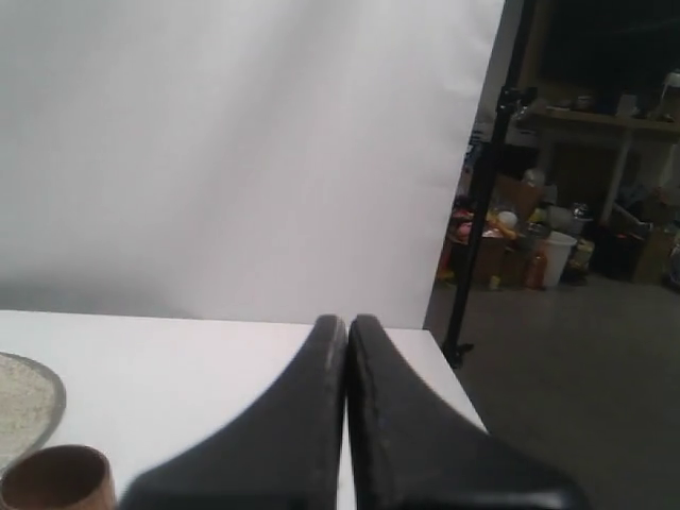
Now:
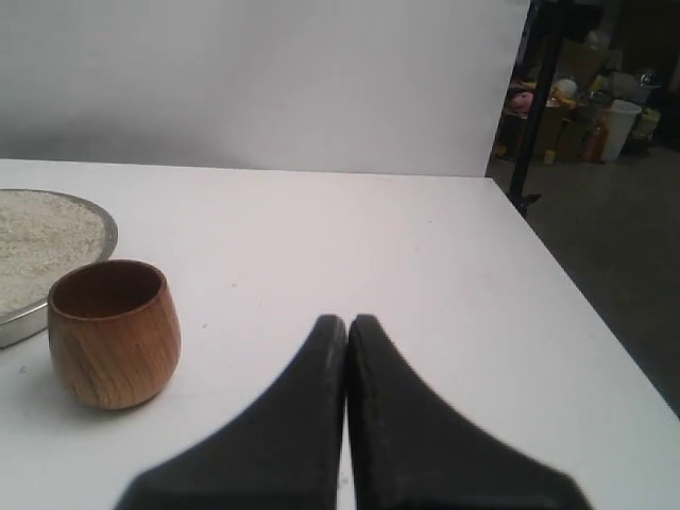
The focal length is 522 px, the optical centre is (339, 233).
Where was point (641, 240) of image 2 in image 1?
[582, 369]
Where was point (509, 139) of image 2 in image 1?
[457, 264]
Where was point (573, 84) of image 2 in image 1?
[513, 216]
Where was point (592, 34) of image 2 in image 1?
[529, 172]
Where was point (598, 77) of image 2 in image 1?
[536, 209]
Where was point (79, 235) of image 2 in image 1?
[27, 401]
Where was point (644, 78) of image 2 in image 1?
[577, 211]
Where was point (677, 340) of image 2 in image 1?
[621, 476]
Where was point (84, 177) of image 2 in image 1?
[37, 328]
